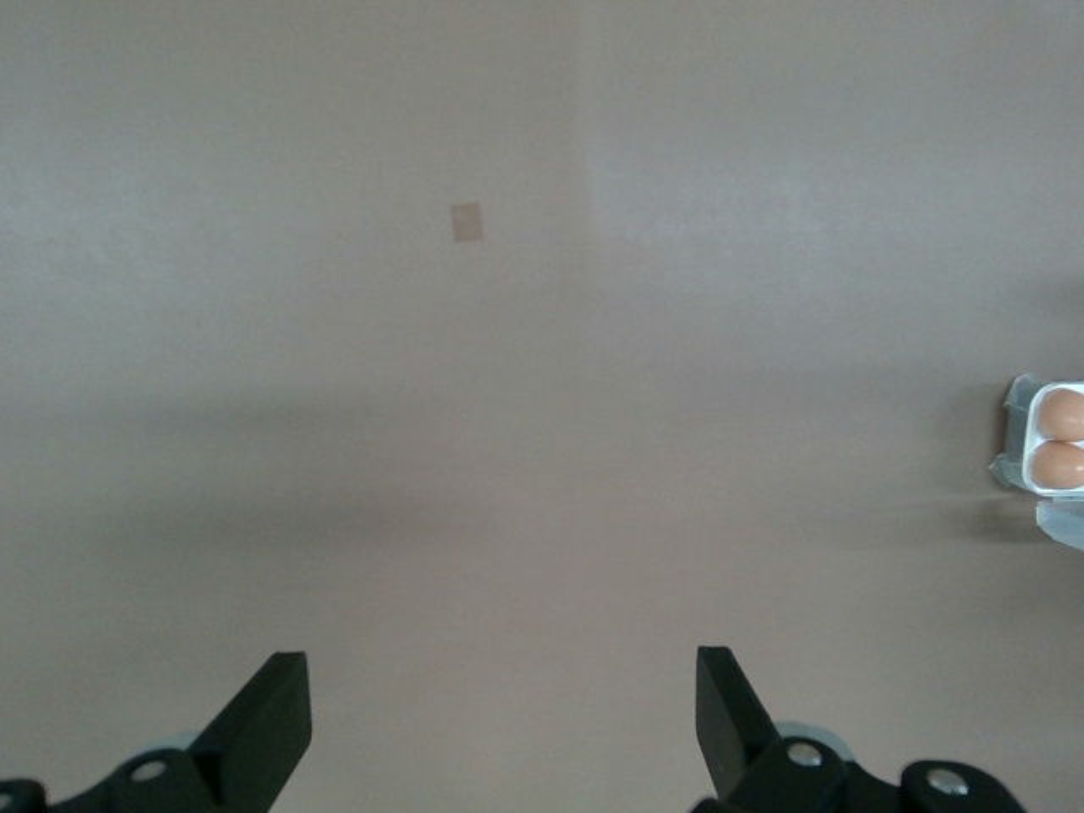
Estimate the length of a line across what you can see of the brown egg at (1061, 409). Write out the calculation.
Actual size ≈ 4.3 cm
Edges: (1061, 388), (1061, 439)
Size in pixels = 439 − 388 = 51 px
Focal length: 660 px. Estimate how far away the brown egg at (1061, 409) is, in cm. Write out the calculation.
Distance from the camera = focal length × actual size / size in pixels = 660 × 4.3 / 51 = 55.6 cm
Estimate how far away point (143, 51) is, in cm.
49.8
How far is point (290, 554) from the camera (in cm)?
57.2
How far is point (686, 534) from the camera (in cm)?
58.8
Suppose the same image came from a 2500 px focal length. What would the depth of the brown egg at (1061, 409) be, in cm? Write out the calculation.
Distance from the camera = focal length × actual size / size in pixels = 2500 × 4.3 / 51 = 210.8 cm
